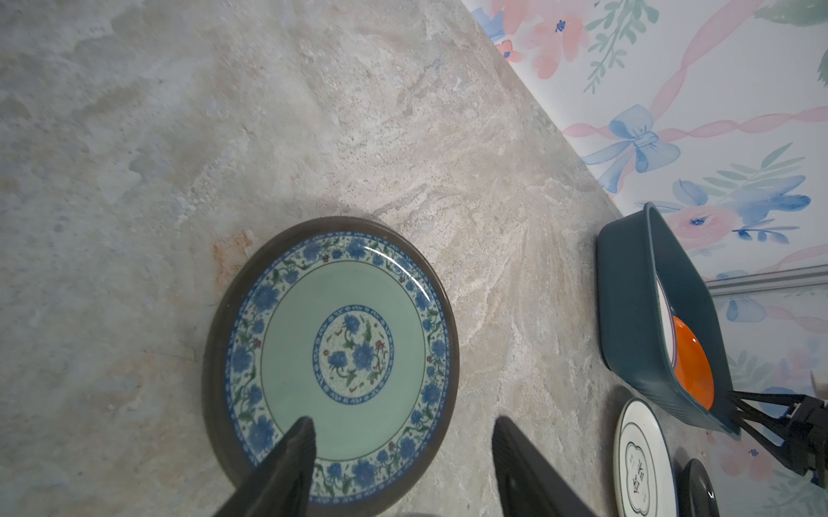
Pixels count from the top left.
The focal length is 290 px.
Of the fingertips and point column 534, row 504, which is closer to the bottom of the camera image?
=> Point column 534, row 504 is nearer the bottom of the camera image than the fingertips.
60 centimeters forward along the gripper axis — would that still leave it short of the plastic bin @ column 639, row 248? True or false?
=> False
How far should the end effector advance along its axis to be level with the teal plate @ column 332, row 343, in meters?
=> About 0.069 meters, forward only.
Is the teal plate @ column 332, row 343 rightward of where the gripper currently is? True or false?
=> False
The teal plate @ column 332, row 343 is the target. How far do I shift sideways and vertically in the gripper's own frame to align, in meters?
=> To line the gripper up with the teal plate @ column 332, row 343 in its own frame, it should move 0.044 meters to the left and 0.027 meters down.
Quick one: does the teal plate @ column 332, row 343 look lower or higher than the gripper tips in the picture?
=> The teal plate @ column 332, row 343 is higher in the picture.
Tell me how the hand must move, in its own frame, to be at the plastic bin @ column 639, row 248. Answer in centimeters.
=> Go 29.6 centimeters to the right, 6.3 centimeters down and 27.5 centimeters forward.
